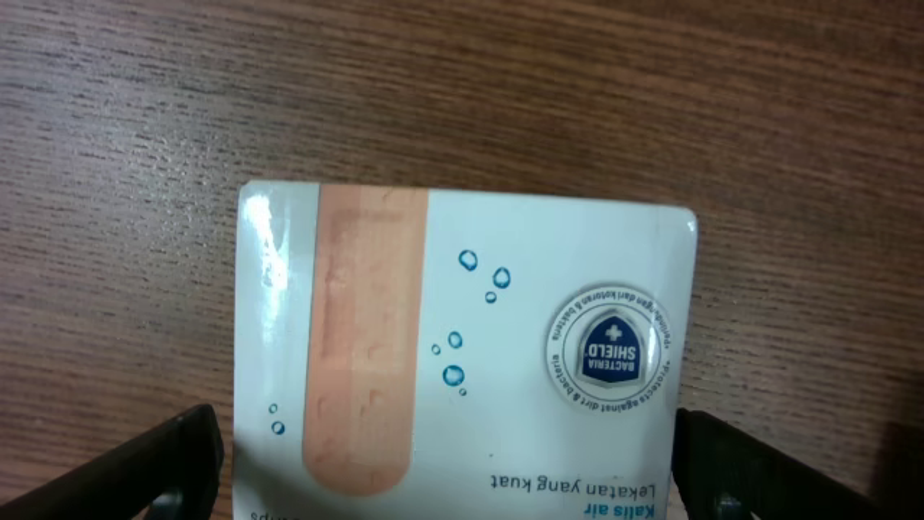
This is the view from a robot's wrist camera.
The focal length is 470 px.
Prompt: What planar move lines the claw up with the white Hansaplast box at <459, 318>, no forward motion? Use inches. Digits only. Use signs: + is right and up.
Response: (+0.0, +1.1)

